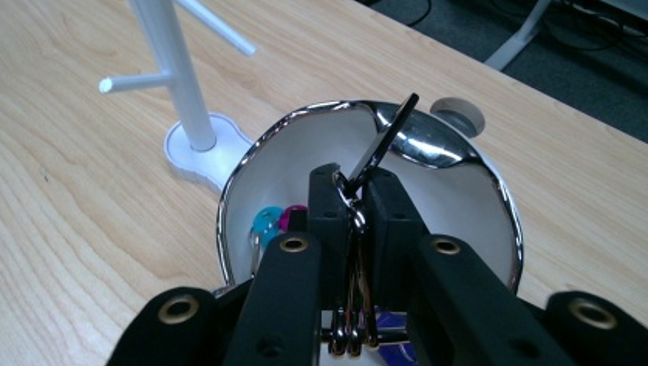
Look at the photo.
**Question:** closer one? the small grey round disc at <458, 115> / the white peg stand at <177, 73>
**Answer:** white peg stand

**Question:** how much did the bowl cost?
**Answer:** can't tell from the photo

**Question:** In this picture, how far from the camera is the chrome-rimmed white bowl at <234, 183>? Report lengths in inches. No need to be exact. Just the number.
**Answer:** 6

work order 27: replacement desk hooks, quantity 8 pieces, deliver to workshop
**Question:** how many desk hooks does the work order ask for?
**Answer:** 8 pieces

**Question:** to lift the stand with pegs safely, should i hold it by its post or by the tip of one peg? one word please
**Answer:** post

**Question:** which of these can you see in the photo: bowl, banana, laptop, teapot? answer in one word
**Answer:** bowl

